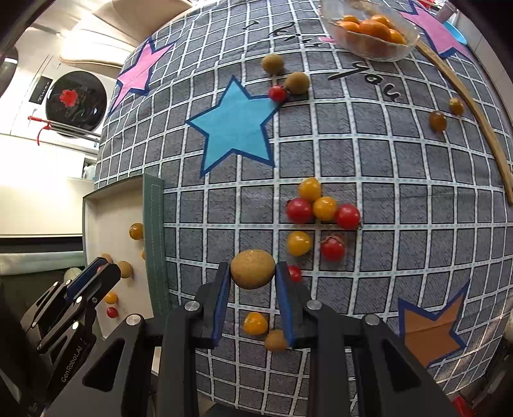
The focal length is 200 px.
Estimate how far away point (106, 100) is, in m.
0.89
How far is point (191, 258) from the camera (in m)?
0.22
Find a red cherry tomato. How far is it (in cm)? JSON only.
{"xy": [300, 212], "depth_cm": 16.1}
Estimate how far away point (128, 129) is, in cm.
27.5
